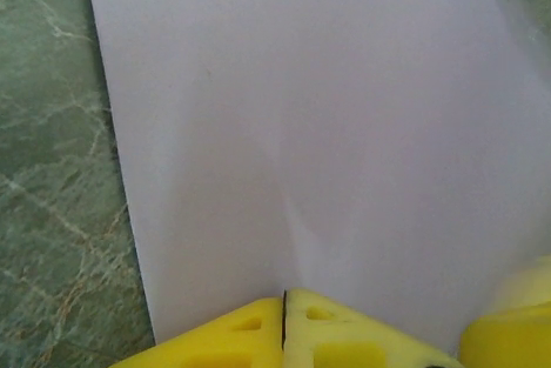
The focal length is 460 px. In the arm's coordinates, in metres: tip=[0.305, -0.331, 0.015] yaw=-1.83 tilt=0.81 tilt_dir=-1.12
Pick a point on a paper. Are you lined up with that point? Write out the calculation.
Paper: at (340, 128)
Going straight down, the gripper lands at: (286, 315)
Error right in the picture ≈ 0.014 m
Error up in the picture ≈ 0.039 m
Picture right, in the arm's axes = (cos(yaw), sin(yaw)) = (cos(-1.83), sin(-1.83)) = (-0.256, -0.967)
Picture up, in the arm's axes = (-sin(yaw), cos(yaw)) = (0.967, -0.256)
Move = error right × picture right + error up × picture up = 0.014 × (-0.256, -0.967) + 0.039 × (0.967, -0.256) = (0.034, -0.024) m
Goal = tip + move = (0.305, -0.331) + (0.034, -0.024) = (0.339, -0.355) m
Distance to move = √(0.034² + (-0.024)²) = 0.042 m
Lined up (within 0.02 m)? 0.042 ≥ 0.02, so no
